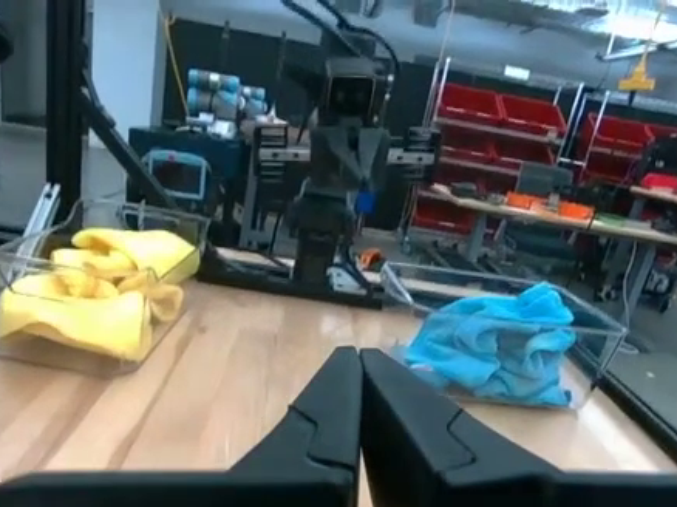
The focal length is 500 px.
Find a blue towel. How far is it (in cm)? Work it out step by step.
Position in the image: (490, 345)
Opposite edges: (418, 332), (569, 347)
Size in the image = √((569 − 418)² + (347 − 332)²) = 152 px
True size ≈ 15.7 cm
Depth = focal length × true size / size in the image = 500 × 15.7 / 152 = 51.6 cm
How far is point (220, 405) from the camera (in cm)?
43.9
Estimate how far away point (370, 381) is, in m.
0.089
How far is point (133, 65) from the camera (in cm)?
395.4
